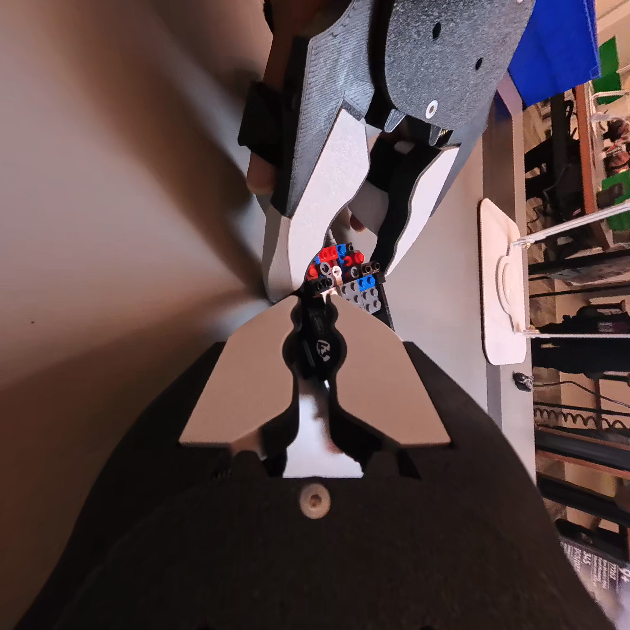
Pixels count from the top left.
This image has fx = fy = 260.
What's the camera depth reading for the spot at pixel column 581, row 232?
about 1.4 m
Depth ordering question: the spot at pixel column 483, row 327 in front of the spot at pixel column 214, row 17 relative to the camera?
no
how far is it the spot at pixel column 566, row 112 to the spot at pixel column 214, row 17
about 2.1 m
